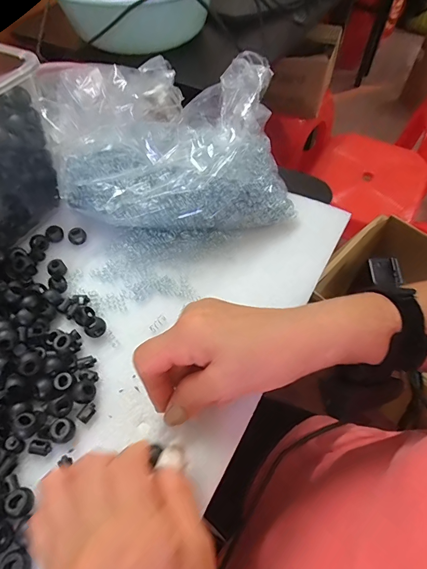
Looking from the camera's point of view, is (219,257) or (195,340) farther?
(219,257)

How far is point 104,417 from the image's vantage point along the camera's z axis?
0.925ft

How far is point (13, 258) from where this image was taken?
13.57 inches

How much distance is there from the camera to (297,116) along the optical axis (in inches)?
39.29

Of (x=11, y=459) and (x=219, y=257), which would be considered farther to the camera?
(x=219, y=257)

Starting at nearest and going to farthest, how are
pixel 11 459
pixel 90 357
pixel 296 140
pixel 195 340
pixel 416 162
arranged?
pixel 195 340, pixel 11 459, pixel 90 357, pixel 416 162, pixel 296 140

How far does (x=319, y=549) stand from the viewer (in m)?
0.25

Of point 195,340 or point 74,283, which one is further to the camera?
point 74,283

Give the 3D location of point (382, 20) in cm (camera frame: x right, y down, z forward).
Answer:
(76.2, -119.4, 165.5)

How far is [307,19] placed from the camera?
0.67m

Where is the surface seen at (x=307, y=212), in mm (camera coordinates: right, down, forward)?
(102, -78, 395)

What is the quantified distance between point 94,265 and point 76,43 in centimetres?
49.4

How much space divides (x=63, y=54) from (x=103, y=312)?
0.57 metres

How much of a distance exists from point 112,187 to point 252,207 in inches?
5.42

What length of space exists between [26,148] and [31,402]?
22.4 centimetres

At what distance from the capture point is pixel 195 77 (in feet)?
2.27

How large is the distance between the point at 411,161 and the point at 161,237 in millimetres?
744

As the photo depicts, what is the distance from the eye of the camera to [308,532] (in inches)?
10.81

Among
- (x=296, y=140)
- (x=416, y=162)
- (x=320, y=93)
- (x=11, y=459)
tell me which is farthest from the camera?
(x=296, y=140)

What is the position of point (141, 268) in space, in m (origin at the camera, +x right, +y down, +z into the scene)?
(-0.071, -0.015, 0.357)

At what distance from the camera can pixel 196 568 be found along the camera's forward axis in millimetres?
177

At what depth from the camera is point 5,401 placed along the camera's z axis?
275mm

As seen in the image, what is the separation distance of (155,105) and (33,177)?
0.20 m
